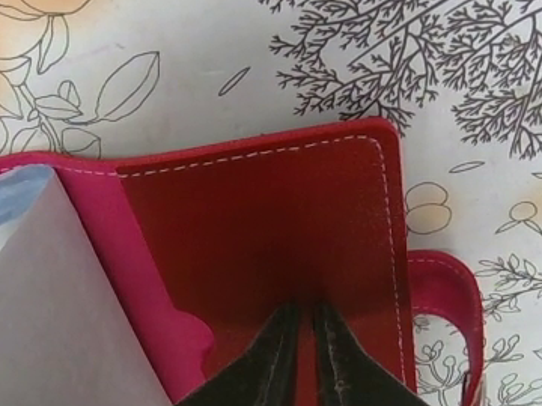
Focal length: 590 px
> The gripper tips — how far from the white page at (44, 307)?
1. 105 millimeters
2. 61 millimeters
2. 61 millimeters
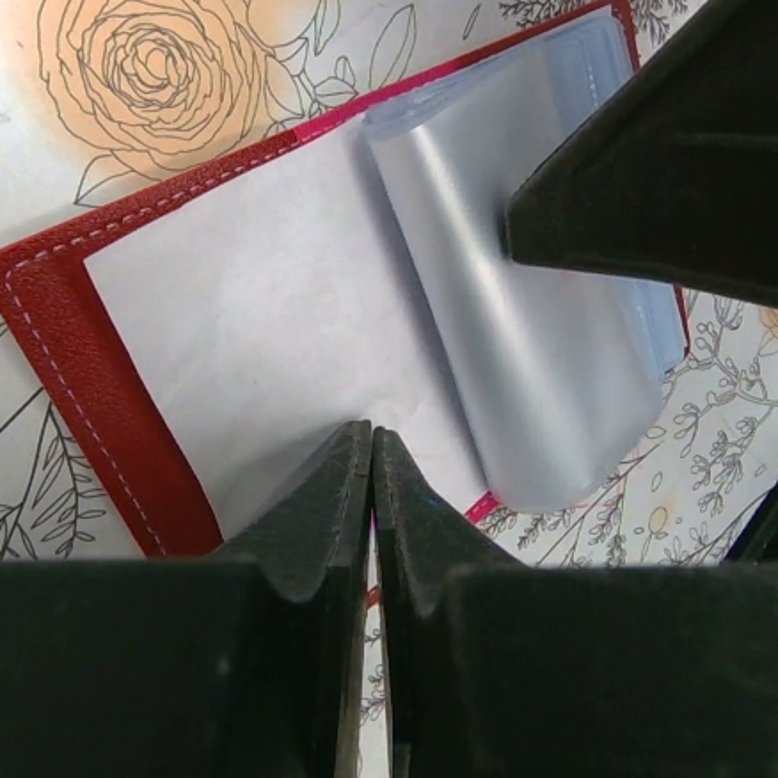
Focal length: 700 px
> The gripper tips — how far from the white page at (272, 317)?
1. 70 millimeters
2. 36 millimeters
2. 36 millimeters
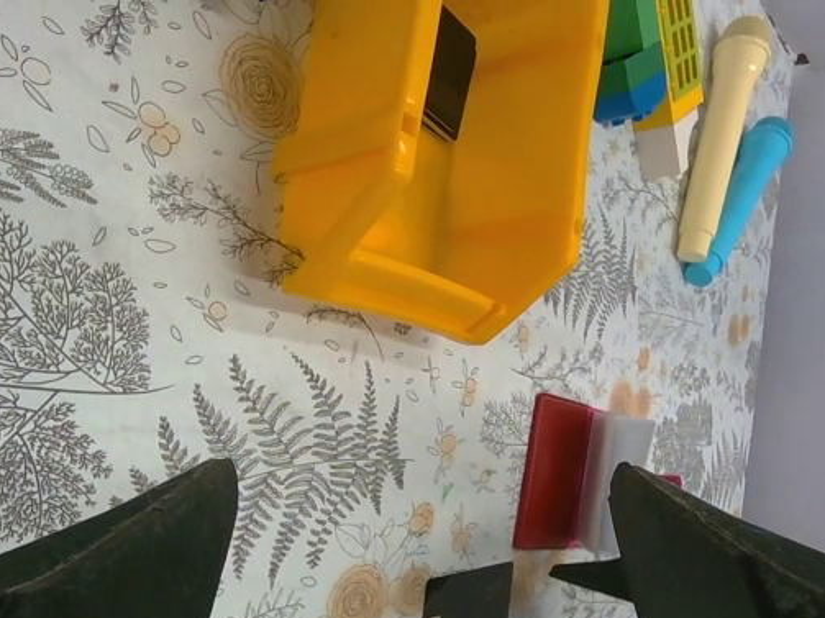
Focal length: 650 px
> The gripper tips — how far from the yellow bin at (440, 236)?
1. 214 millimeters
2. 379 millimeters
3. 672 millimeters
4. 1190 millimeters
1. 214 millimeters
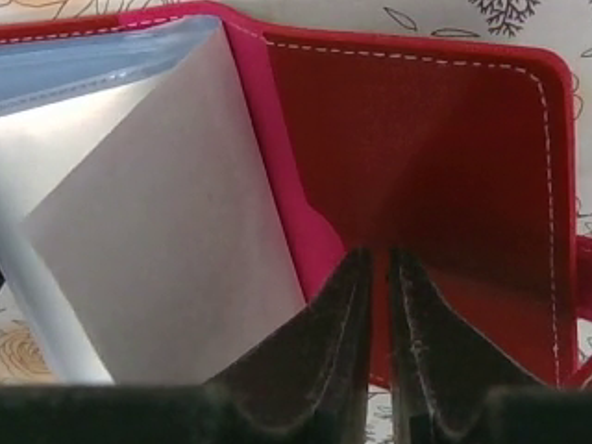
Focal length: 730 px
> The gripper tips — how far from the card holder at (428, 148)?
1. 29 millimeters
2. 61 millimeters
1. 29 millimeters
